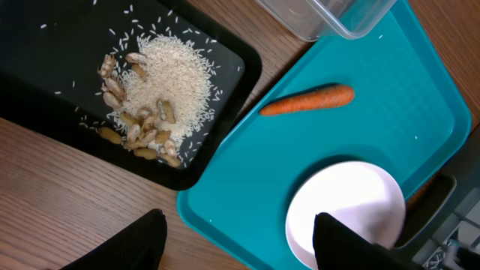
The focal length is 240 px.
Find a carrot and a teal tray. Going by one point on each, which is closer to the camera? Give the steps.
Carrot: at (332, 97), depth ≈ 30.9 cm
Teal tray: at (400, 130), depth ≈ 37.7 cm
Depths: 30.9 < 37.7
Closer: carrot
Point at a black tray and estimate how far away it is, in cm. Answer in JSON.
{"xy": [40, 52], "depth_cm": 25.4}
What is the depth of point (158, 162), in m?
0.31
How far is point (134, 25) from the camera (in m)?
0.26
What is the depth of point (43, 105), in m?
0.27
